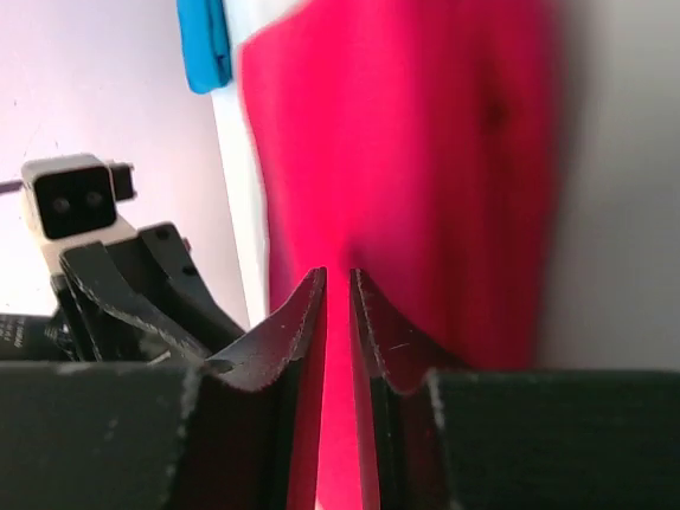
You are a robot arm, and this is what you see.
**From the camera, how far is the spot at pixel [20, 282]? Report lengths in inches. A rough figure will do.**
about 28 inches

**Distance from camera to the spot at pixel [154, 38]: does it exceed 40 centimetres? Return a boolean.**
true

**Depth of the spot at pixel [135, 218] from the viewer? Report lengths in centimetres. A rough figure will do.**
about 73 centimetres

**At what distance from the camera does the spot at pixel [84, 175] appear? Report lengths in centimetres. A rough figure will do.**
about 28 centimetres

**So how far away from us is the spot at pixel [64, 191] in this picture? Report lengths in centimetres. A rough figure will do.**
about 28 centimetres

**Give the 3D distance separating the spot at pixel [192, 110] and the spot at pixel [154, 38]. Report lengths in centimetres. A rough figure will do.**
about 11 centimetres

